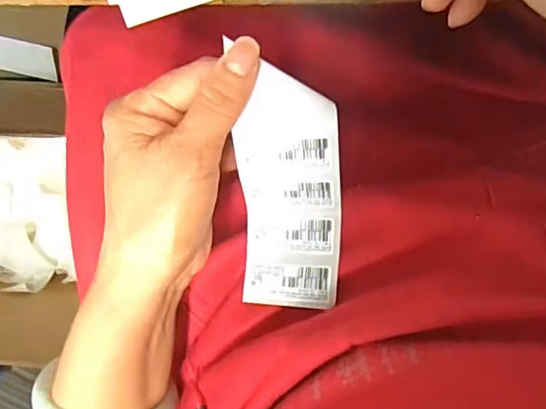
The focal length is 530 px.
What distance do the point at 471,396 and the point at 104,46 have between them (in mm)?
323

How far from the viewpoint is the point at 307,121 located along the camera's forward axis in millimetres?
256

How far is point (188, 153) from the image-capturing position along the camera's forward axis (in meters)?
0.235

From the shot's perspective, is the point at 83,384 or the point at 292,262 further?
the point at 292,262

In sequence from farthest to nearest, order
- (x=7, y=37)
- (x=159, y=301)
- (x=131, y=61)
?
(x=7, y=37)
(x=131, y=61)
(x=159, y=301)

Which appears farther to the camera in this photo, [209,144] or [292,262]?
[292,262]

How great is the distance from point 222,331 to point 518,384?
6.16 inches

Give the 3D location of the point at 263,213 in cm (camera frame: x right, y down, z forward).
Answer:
(-0.5, 0.5, 29.4)

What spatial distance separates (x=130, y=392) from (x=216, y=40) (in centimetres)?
27.0

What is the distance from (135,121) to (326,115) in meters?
0.089

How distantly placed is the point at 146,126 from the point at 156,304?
8.4 cm

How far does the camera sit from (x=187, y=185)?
23.5cm

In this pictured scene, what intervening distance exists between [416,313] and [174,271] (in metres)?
0.110

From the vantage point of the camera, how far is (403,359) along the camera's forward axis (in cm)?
23.1

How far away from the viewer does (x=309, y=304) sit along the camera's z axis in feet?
0.925

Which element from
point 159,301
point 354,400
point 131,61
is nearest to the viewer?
point 354,400

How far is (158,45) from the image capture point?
388 mm

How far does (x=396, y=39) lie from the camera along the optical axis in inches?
15.67

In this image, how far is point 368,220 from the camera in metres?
0.287

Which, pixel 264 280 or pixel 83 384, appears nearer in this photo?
pixel 83 384

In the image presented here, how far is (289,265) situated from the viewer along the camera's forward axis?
290mm

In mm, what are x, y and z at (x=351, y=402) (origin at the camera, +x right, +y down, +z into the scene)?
(34, 85, 234)

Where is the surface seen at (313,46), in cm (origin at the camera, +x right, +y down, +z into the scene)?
(3.3, -12.8, 42.3)
